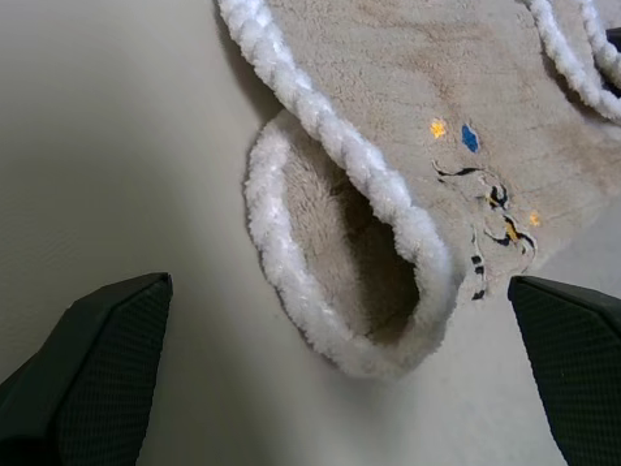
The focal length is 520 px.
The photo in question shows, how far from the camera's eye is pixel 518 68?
0.646 feet

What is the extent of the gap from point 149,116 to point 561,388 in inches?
3.73

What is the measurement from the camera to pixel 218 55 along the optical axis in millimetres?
126

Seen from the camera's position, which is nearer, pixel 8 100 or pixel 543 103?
pixel 8 100

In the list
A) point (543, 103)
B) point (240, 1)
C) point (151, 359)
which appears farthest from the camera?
point (543, 103)

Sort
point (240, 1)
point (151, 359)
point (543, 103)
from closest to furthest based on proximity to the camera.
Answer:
1. point (151, 359)
2. point (240, 1)
3. point (543, 103)

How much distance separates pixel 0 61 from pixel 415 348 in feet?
0.32

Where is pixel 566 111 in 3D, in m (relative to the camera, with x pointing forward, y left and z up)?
(0.214, -0.104, 0.050)

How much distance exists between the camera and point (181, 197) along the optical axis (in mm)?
107

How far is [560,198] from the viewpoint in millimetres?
186

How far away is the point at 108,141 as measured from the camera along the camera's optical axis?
4.04 inches

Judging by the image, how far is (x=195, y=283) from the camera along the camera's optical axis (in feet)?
0.34

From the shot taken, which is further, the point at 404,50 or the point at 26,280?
the point at 404,50

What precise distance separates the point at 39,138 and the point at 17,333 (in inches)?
1.46

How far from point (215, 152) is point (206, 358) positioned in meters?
0.05

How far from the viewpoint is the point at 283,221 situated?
11.1cm

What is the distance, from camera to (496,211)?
157mm

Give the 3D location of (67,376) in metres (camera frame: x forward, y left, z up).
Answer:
(0.061, 0.030, -0.018)

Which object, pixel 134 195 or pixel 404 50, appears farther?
pixel 404 50

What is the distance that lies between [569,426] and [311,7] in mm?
113

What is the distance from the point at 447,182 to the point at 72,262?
98 mm

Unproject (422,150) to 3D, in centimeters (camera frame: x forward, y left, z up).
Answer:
(14.1, -3.0, 2.2)

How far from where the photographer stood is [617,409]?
0.233 ft
